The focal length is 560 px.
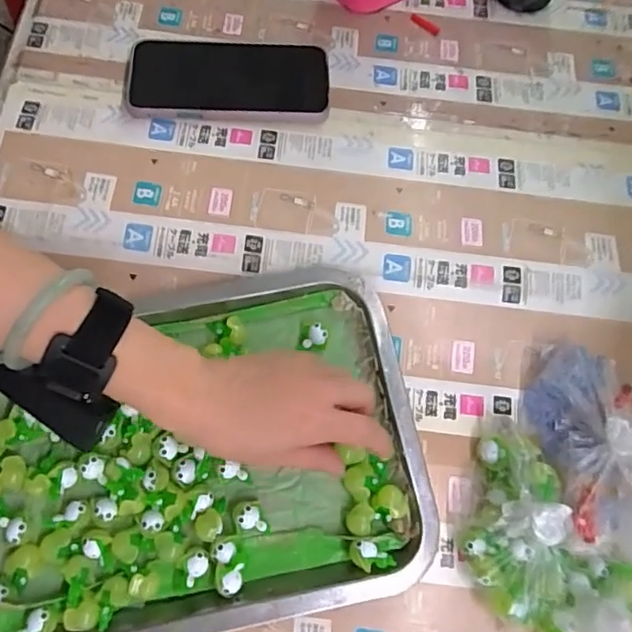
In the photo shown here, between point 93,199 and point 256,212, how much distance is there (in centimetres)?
12.3

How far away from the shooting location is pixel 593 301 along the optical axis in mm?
425

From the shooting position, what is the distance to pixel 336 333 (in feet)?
1.360

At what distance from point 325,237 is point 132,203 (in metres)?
0.147

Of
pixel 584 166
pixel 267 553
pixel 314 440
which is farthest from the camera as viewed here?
pixel 584 166

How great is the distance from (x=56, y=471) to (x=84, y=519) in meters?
0.034

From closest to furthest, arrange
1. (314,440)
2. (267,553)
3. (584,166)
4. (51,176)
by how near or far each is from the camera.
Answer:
(314,440), (267,553), (51,176), (584,166)

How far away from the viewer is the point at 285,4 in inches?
19.35

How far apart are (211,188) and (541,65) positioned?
31.1 centimetres

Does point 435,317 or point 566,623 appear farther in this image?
point 435,317

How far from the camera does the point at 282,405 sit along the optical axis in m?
0.314

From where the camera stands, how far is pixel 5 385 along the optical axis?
0.318 m

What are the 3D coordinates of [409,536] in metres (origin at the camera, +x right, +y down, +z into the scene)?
(0.057, 0.137, 0.359)

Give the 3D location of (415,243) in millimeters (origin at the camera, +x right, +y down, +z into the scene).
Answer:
(73, -54, 421)

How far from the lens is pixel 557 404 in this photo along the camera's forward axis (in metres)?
0.391

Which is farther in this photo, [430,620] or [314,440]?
[430,620]

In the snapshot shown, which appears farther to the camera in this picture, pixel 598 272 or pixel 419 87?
pixel 419 87

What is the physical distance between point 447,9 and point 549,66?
105 millimetres

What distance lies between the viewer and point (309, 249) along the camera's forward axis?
0.411 m

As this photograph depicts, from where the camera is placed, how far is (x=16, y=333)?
0.878ft

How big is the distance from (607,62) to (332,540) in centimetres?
46.9

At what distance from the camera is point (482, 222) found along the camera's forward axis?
43.3 cm

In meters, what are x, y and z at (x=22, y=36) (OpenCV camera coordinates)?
(-0.253, -0.242, 0.454)
